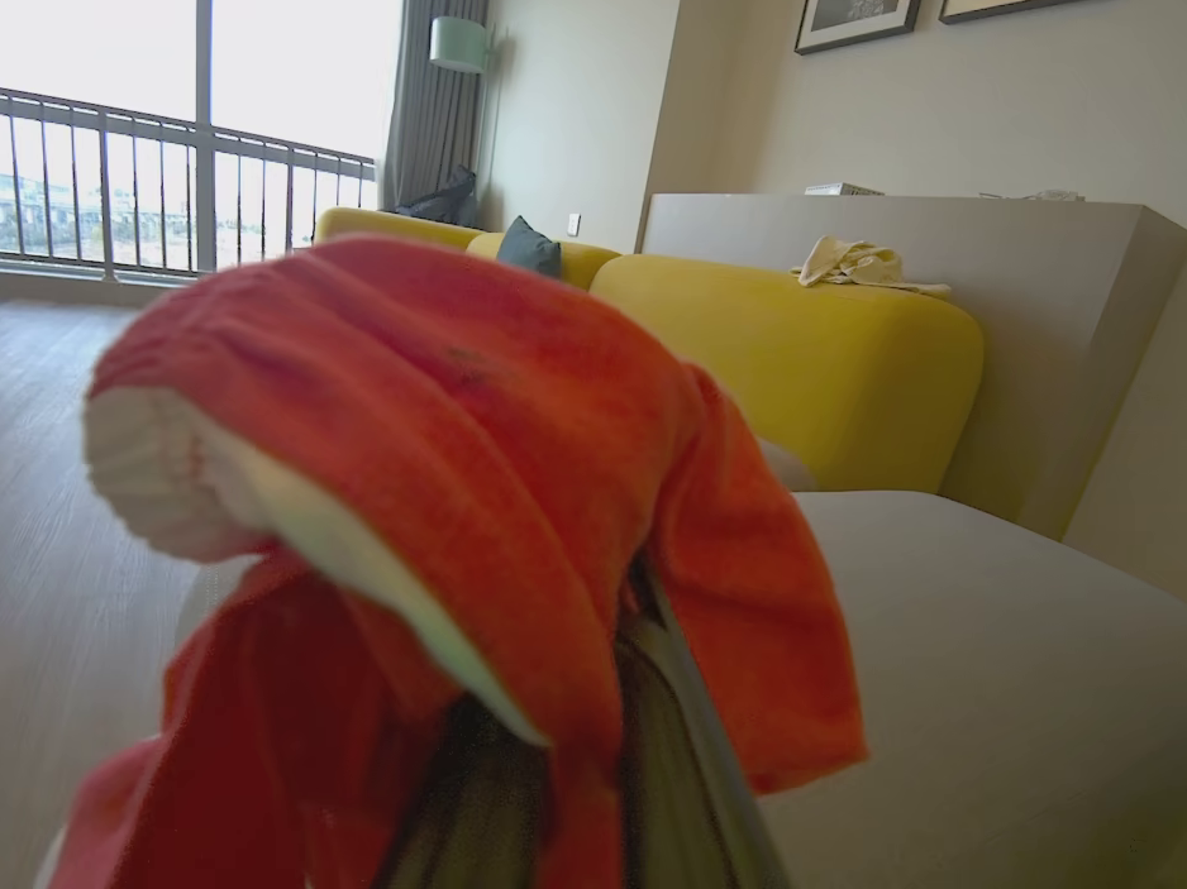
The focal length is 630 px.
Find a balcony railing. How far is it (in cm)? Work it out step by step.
Position in the image: (104, 185)
Edges: (140, 270), (168, 117)
Apparent span = √((168 - 140)² + (270 - 117)²) = 156 px
Actual span ≈ 76.0 cm
Distance = focal length · actual span / apparent span = 630 · 76.0 / 156 = 306.9 cm
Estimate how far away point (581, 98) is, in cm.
249.8
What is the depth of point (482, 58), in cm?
322.7
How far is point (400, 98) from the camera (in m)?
3.29
